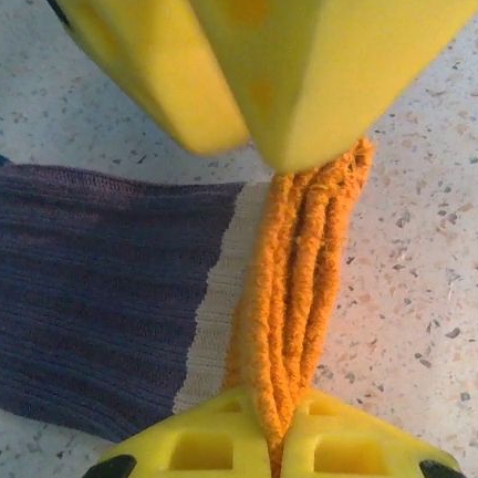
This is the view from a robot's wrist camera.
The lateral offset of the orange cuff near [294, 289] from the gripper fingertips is 3 mm right.
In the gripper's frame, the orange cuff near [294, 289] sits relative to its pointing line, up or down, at 30 mm up.
